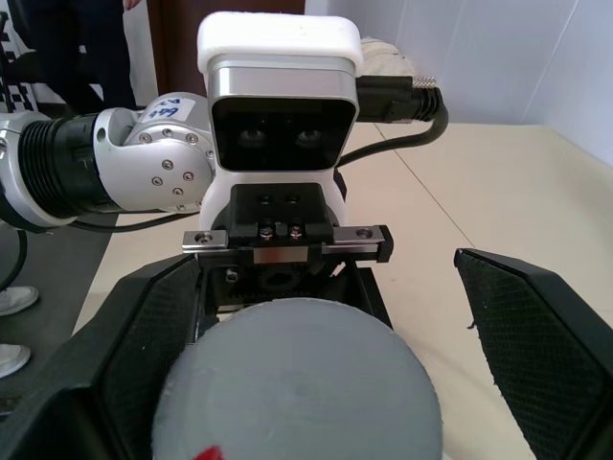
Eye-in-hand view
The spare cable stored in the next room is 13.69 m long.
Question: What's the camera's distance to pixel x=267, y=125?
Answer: 11.3 centimetres

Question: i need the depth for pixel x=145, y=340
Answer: 6.7 centimetres

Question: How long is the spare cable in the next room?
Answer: The spare cable is 13.69 m long.

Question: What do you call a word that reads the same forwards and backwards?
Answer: It is called a palindrome.

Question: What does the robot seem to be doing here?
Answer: It seems to be handling or reaching for a round grey object with its gripper.

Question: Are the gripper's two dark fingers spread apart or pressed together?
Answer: The two fingers are spread apart.

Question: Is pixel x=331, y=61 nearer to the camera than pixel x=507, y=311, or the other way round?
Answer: pixel x=507, y=311

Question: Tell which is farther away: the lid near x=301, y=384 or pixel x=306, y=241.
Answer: pixel x=306, y=241

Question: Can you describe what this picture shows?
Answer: A gripper with dark, textured fingers is close to a round grey object, with a white robot arm carrying a camera-like device over a pale tabletop behind it.

